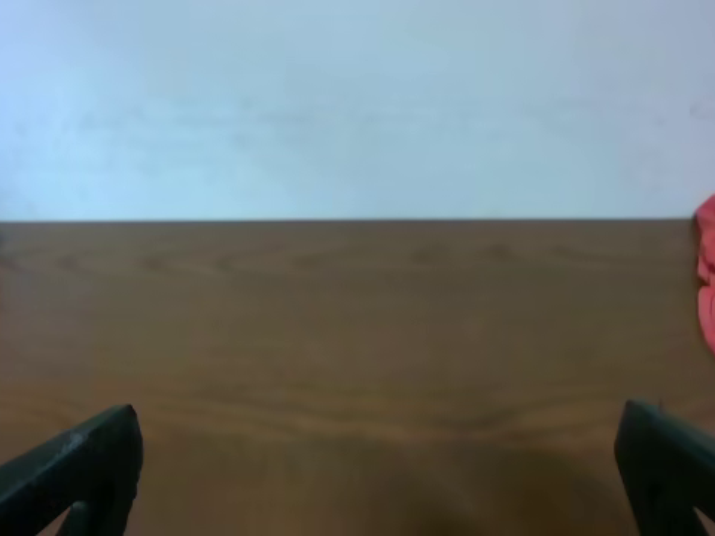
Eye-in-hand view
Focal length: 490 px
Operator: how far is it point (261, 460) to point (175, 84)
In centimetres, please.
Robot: approx 43.9 centimetres
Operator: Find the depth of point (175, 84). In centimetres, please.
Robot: Point (175, 84) sits about 56.8 centimetres away.
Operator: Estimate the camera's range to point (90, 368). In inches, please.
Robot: Close to 17.4 inches.
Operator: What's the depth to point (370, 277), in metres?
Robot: Maybe 0.535 metres.
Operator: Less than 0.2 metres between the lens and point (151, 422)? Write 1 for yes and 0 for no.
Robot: 0
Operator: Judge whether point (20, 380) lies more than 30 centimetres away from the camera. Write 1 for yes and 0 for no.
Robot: 1
